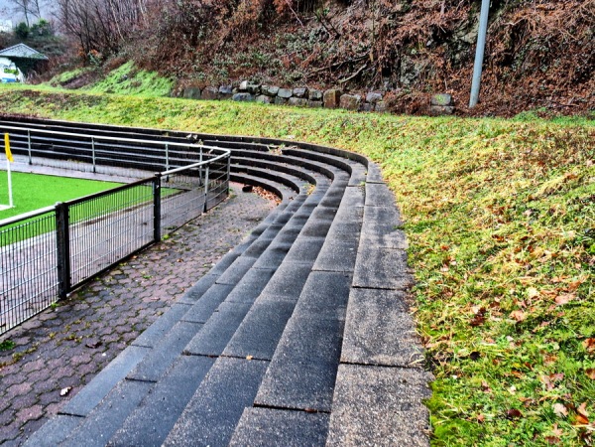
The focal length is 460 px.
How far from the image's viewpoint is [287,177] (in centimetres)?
1091

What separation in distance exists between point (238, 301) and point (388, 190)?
133 inches

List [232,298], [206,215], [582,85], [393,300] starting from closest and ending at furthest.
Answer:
[393,300], [232,298], [206,215], [582,85]

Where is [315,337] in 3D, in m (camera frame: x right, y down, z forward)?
(0.11, 0.68, 2.78)

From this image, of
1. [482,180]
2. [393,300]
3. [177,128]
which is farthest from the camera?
[177,128]

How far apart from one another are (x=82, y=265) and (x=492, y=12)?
15389 mm

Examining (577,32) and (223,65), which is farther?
(223,65)

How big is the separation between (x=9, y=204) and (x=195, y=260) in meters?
5.23

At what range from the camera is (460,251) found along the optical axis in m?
3.54

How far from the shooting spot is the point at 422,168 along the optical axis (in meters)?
7.08

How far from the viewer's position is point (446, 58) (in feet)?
52.3

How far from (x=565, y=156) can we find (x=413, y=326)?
300cm

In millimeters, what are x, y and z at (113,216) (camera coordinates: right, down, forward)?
(-2386, -96, 6027)

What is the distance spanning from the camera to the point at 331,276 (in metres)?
3.75

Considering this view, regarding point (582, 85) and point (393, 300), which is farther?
point (582, 85)

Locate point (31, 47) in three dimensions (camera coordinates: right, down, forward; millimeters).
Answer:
(-28475, -18824, 49688)

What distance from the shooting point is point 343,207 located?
610 cm

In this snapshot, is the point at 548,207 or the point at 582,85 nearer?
the point at 548,207

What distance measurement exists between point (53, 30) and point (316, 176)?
56000 mm

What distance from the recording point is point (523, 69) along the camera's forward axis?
1429cm

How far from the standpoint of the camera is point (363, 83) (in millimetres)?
17703

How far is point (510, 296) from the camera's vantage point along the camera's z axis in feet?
8.88

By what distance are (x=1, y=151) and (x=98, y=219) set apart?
13436 mm
